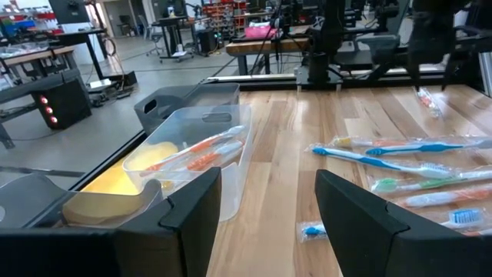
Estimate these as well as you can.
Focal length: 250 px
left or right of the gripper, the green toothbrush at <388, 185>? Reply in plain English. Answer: The answer is right.
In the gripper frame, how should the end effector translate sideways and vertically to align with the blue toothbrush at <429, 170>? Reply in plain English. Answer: To center the blue toothbrush at <429, 170> on the tool axis, the gripper moves 0.229 m to the right and 0.093 m down.
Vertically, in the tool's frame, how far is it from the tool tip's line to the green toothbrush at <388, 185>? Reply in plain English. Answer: Looks like 0.106 m down.
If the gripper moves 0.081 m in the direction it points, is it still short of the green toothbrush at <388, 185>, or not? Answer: Yes.
